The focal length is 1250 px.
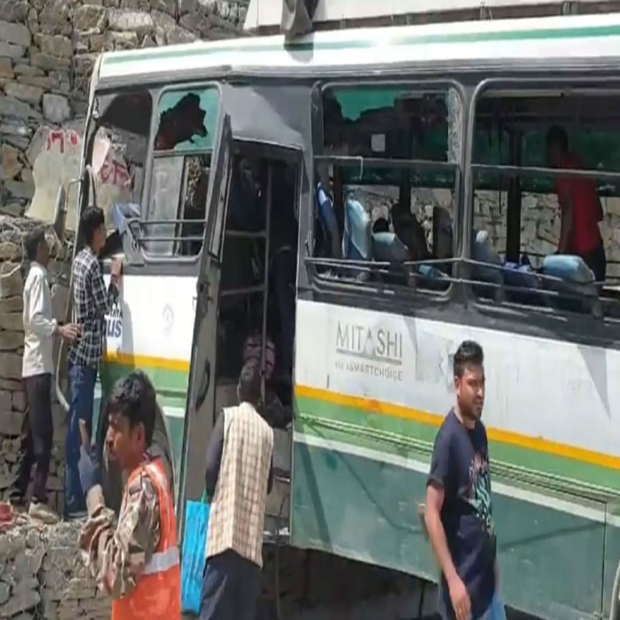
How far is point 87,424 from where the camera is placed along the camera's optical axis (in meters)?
7.61

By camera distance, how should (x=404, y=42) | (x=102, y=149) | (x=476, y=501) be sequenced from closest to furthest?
(x=476, y=501) < (x=404, y=42) < (x=102, y=149)

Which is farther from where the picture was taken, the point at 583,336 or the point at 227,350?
the point at 227,350

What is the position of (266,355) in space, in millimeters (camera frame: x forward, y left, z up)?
(7055, 246, -255)

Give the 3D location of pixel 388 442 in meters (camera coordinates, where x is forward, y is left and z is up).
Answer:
(6.00, -0.38, -0.64)

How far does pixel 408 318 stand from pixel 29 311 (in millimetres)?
3066

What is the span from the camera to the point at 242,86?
6664 mm

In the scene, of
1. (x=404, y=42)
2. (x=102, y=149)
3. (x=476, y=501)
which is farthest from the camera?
(x=102, y=149)

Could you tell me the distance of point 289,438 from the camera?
22.2 ft

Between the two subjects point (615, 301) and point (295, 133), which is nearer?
point (615, 301)

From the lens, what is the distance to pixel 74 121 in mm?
10438

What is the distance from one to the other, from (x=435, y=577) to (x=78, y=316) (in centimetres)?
288

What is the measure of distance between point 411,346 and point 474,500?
1.24 meters

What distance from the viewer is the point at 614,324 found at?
5.16 metres

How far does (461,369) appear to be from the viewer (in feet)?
15.9

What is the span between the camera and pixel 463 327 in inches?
225

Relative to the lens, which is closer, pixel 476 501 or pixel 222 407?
pixel 476 501

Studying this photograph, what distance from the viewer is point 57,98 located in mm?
10352

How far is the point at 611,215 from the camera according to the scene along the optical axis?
27.5 feet

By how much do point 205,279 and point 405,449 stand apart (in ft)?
4.54

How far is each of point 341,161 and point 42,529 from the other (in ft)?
9.75

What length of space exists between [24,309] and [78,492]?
4.12ft

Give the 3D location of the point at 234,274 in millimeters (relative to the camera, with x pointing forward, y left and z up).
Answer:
(6969, 419, 197)
